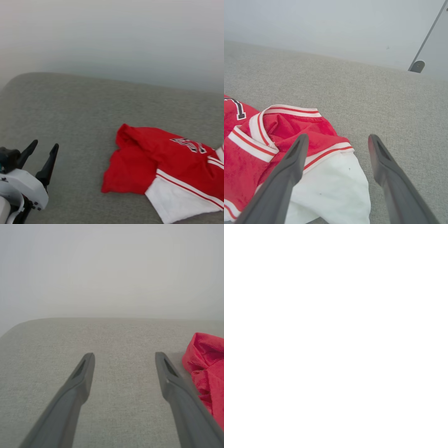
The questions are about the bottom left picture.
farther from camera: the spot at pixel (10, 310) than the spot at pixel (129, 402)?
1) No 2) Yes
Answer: 2
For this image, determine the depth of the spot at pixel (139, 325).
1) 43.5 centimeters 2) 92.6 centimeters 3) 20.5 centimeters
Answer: 1
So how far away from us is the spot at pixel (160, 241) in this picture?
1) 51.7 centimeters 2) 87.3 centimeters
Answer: 1
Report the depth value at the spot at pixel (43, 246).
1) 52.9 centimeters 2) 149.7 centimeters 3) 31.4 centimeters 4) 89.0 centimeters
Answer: 1
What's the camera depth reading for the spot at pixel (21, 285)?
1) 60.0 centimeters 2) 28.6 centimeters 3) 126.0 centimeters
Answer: 1
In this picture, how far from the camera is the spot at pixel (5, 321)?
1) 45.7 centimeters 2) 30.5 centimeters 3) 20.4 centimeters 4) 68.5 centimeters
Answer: 4
